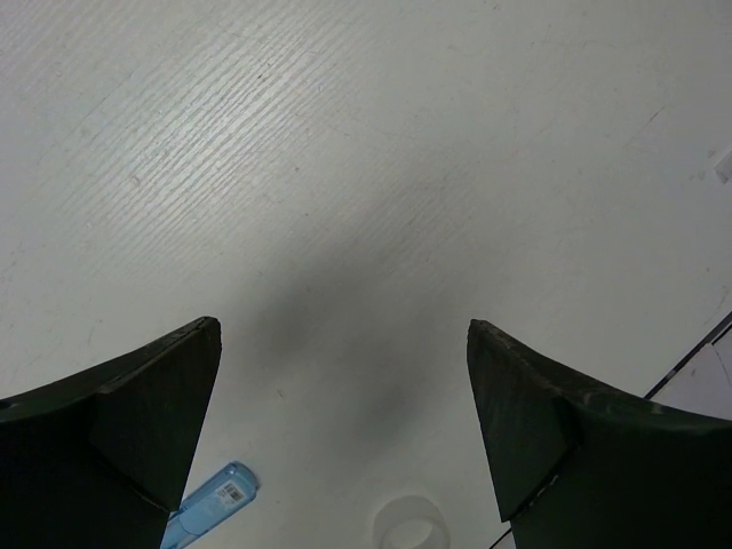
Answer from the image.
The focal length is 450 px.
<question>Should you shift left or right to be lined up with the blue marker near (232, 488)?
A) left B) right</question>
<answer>A</answer>
